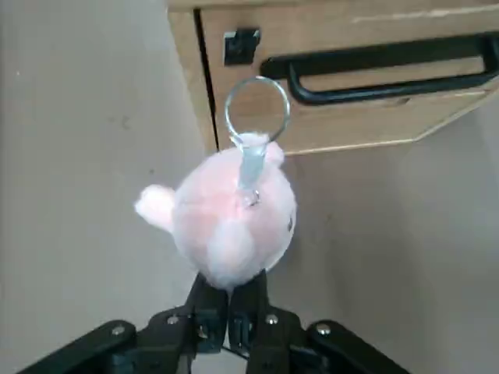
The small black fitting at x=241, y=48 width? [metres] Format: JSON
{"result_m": 0.021}
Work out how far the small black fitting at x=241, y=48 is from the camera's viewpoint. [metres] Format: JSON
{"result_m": 0.196}
